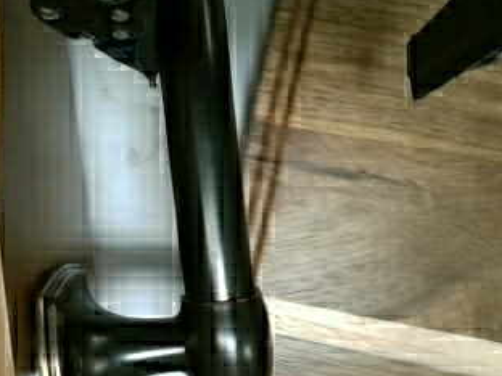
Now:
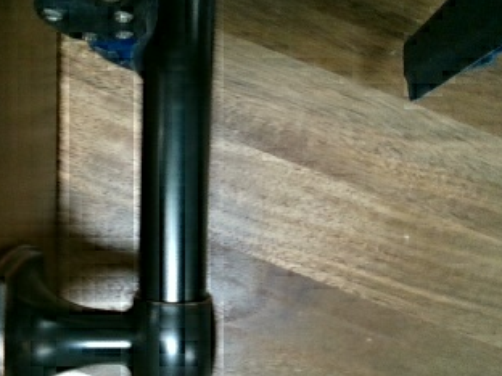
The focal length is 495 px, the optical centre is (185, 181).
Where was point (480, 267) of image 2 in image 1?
out of view
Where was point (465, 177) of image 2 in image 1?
out of view
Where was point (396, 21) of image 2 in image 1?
out of view
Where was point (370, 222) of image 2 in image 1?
out of view
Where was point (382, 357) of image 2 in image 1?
out of view
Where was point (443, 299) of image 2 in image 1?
out of view
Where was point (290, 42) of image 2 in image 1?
out of view
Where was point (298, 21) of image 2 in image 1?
out of view
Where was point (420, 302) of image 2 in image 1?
out of view
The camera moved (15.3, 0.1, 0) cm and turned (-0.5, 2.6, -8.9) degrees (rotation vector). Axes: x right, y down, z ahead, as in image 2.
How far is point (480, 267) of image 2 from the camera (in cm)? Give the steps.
In image 1: out of view, so can't triangulate
Depth ≈ 22.3 cm
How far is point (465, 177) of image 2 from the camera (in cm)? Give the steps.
In image 1: out of view, so can't triangulate
Depth ≈ 22.2 cm
